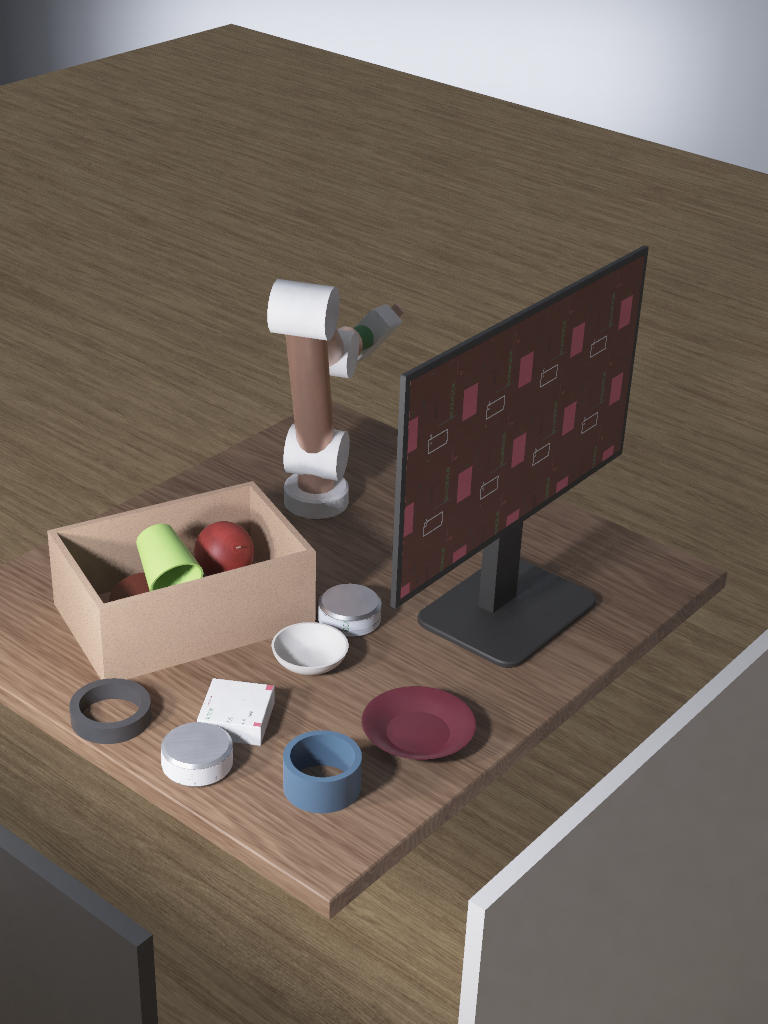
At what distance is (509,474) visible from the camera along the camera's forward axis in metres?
2.080

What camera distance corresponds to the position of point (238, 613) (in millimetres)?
2111

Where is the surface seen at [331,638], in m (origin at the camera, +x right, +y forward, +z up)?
(-0.070, 2.135, -0.168)

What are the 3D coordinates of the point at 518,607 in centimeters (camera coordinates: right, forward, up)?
(18.5, 222.2, -13.2)

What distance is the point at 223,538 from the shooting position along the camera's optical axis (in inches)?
85.47

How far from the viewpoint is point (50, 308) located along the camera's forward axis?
201.00 inches

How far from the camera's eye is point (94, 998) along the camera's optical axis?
62.12 inches

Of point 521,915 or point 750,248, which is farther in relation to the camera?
point 750,248

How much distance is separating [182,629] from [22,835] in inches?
47.66

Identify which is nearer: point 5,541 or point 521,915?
point 521,915

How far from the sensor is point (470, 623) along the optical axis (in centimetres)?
218.6

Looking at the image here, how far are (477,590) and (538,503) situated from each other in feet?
0.541

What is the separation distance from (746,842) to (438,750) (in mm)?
497

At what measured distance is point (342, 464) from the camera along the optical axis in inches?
94.60

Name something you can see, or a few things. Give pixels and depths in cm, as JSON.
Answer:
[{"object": "can", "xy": [350, 609], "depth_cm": 216.2}, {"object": "cup", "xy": [166, 558], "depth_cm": 208.7}]

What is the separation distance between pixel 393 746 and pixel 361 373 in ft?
9.559

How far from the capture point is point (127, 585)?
7.069ft

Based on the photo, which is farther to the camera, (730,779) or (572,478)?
(572,478)
